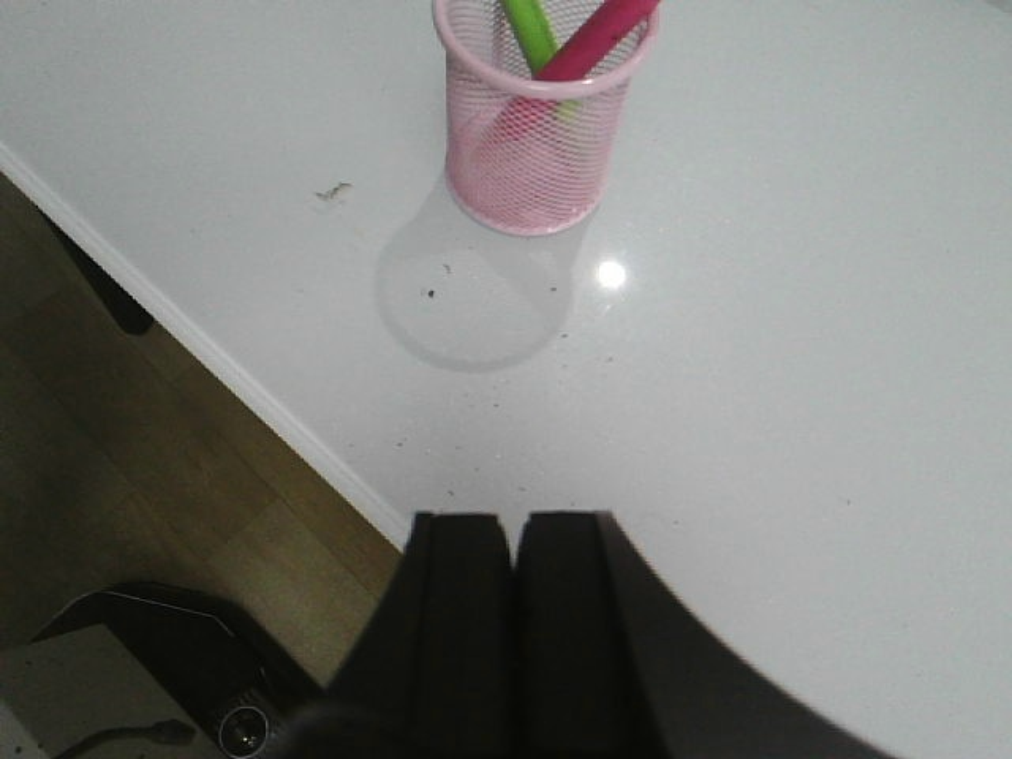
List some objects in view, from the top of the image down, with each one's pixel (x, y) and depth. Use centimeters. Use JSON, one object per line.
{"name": "pink marker", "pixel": [576, 57], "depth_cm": 32.1}
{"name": "pink mesh pen holder", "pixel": [525, 155], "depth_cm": 33.0}

